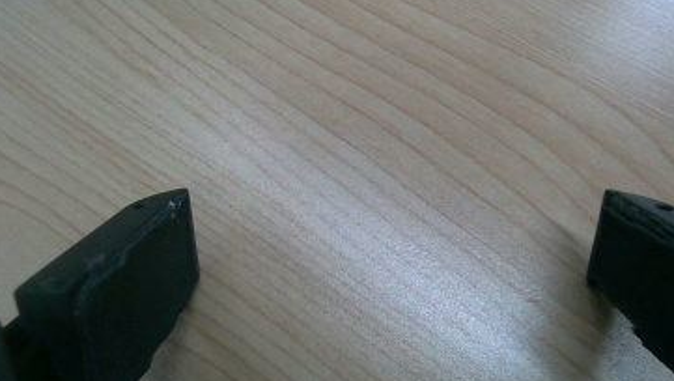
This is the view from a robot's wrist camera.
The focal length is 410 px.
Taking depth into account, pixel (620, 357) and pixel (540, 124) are 6.2 cm apart.
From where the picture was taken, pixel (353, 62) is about 12.6 cm away.
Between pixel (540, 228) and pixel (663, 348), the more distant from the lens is pixel (540, 228).
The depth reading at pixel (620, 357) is 8.6 cm.
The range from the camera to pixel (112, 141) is 11.7 cm.
